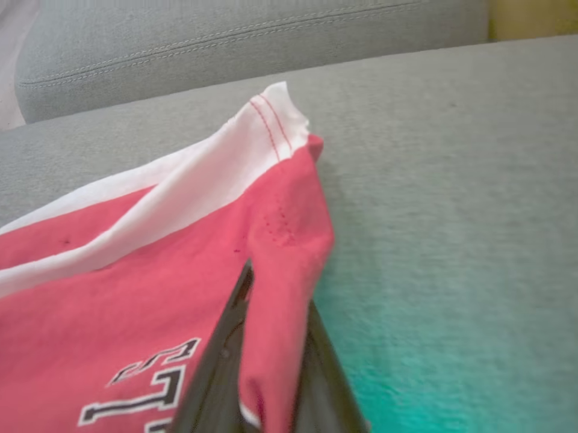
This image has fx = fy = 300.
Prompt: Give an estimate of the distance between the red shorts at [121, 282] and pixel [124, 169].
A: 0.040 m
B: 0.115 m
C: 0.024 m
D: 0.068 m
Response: D

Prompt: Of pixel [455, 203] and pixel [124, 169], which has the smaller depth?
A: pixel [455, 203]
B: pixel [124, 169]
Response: A

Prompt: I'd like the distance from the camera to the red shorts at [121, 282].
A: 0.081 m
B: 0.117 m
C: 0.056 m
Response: B

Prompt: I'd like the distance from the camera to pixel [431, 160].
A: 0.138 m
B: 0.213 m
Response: A

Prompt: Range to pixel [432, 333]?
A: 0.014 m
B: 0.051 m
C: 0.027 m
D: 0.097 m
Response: D

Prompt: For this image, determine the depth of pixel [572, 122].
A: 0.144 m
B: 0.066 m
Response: A

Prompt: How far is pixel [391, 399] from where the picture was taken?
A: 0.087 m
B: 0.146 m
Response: A

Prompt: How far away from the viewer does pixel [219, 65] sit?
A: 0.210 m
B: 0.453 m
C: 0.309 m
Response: C

